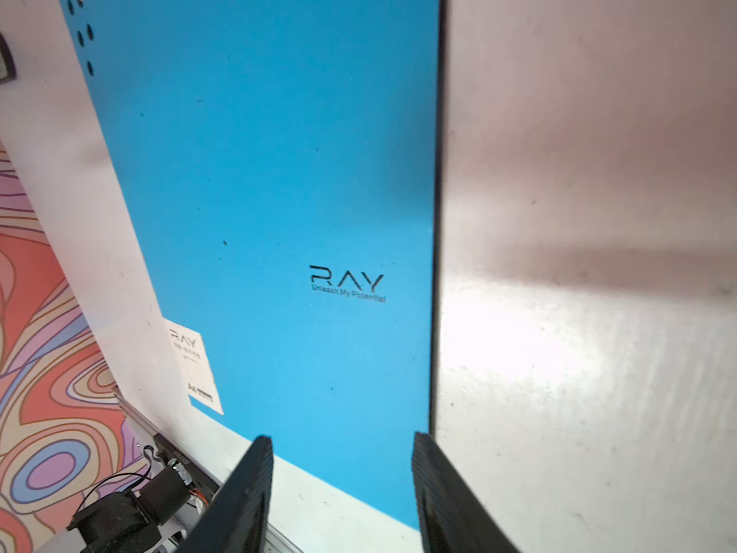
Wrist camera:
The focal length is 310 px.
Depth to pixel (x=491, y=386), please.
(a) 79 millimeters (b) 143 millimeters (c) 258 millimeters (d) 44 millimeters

b

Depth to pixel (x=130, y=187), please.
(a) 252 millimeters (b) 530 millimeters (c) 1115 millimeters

a

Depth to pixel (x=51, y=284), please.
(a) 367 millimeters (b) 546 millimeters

b

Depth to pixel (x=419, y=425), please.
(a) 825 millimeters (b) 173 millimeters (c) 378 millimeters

b

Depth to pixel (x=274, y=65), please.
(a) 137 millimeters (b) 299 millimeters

a

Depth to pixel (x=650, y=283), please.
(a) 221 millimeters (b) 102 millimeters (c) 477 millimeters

b

